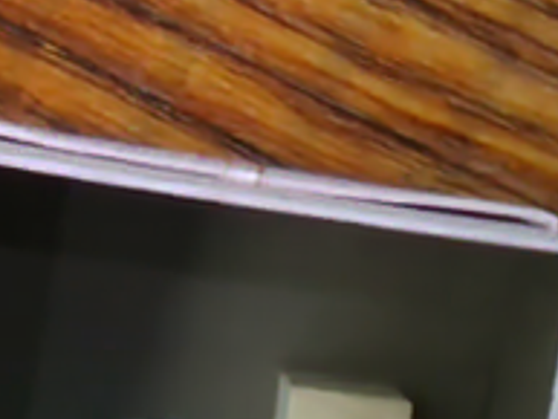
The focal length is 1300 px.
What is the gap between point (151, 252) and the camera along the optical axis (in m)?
0.350

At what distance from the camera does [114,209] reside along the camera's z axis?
34.8 centimetres

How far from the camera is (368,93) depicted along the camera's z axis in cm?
35.8

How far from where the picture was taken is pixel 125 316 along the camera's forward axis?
0.351m

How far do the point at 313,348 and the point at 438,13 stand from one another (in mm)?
97

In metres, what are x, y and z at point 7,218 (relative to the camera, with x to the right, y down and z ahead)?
(-0.072, 0.002, 0.345)

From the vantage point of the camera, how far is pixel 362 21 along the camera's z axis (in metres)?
0.356

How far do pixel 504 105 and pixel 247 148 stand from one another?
0.234 feet

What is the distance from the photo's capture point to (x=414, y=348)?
1.177ft

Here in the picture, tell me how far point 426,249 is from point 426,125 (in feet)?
0.111

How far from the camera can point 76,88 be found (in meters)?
0.351

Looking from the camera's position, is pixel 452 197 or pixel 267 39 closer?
pixel 452 197

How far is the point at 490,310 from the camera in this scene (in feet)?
1.179

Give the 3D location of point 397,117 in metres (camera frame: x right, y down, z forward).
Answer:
(0.032, -0.025, 0.360)

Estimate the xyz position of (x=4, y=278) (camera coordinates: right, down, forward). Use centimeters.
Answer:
(-7.3, 1.9, 34.7)

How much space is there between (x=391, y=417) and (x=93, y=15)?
0.130 metres

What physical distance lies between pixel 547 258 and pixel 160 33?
0.384 ft

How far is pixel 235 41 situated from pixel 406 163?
0.188 ft

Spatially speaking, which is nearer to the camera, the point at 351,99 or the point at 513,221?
the point at 513,221

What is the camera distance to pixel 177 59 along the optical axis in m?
0.353
